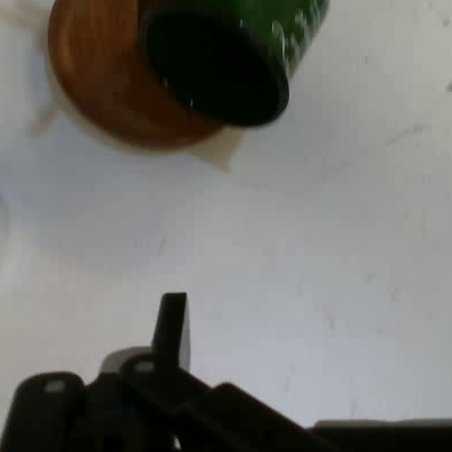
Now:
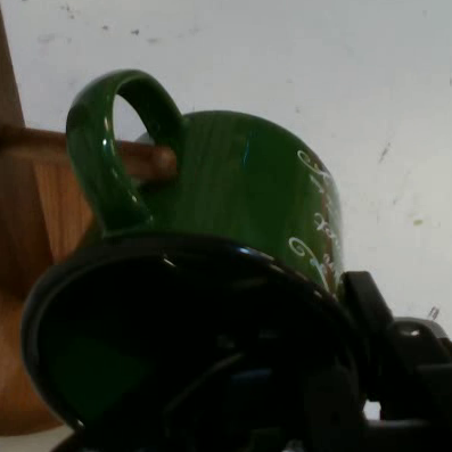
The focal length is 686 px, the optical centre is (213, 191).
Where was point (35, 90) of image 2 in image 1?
out of view
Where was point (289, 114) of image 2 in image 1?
out of view
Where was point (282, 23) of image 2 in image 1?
out of view
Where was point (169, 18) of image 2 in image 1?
out of view
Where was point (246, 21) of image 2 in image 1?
out of view
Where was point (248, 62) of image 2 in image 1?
out of view
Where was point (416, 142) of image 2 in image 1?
out of view
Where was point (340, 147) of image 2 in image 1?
out of view
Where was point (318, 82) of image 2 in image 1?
out of view
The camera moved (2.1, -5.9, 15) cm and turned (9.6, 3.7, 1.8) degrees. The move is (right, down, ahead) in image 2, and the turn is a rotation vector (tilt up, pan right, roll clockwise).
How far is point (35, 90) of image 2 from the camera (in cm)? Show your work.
In image 1: out of view, so can't triangulate
Estimated depth ≈ 39.2 cm
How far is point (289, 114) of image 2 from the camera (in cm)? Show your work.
In image 1: out of view, so can't triangulate
Estimated depth ≈ 40.8 cm
